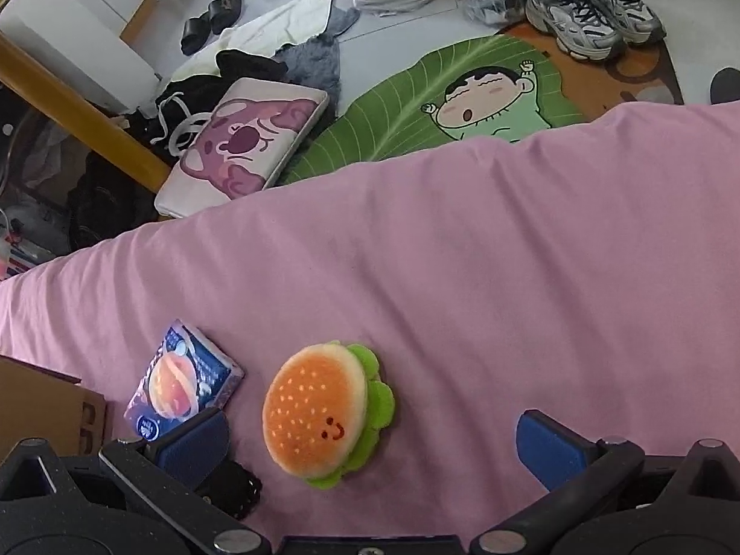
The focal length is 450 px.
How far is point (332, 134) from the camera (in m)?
0.90
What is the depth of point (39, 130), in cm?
101.3
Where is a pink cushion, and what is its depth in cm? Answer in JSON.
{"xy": [244, 141], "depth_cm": 86.9}
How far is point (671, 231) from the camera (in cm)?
15.5
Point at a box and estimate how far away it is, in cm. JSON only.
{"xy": [26, 413], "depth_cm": 21.3}
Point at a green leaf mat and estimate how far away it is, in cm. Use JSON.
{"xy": [419, 105], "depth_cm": 83.8}
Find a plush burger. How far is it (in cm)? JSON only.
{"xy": [322, 413], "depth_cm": 16.9}
